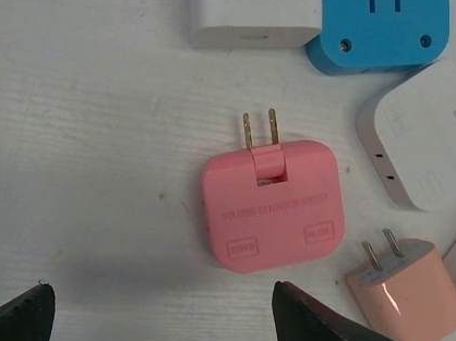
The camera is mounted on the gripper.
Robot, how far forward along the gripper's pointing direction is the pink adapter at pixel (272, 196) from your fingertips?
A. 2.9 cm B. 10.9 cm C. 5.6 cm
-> C. 5.6 cm
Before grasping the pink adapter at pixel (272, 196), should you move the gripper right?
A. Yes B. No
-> A. Yes
